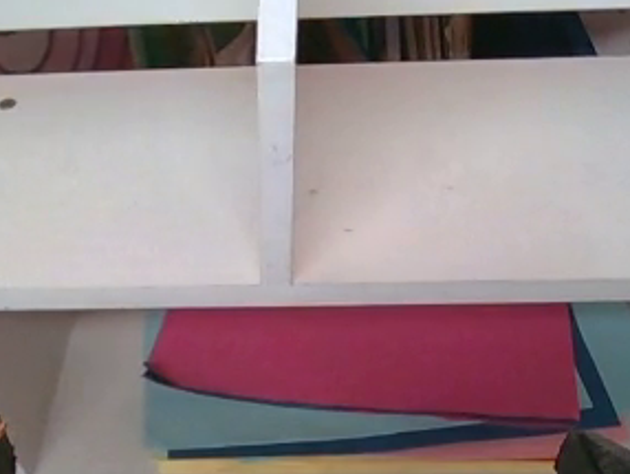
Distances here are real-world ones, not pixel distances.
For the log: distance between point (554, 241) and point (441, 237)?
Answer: Around 4.1 centimeters, point to point.
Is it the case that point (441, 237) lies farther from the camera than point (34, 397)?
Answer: No.
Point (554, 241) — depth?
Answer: 32.2 centimeters, roughly.
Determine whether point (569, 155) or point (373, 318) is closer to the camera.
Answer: Point (569, 155) is in front.
